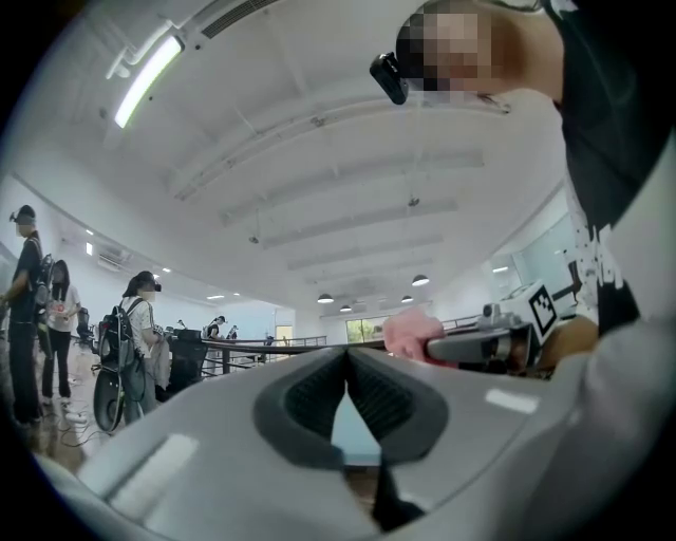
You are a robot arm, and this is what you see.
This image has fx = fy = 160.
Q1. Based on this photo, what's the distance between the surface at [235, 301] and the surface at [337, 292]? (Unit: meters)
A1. 4.9

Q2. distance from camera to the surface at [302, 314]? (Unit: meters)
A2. 7.0

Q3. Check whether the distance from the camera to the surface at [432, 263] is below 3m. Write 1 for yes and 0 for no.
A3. 0

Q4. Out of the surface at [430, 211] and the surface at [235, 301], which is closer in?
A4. surface at [430, 211]

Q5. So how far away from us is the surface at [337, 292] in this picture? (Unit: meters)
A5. 7.5

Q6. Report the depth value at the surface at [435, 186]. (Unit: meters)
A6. 3.0

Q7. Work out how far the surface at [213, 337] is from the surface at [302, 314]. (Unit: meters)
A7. 4.1

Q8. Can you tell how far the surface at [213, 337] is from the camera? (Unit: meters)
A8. 3.1

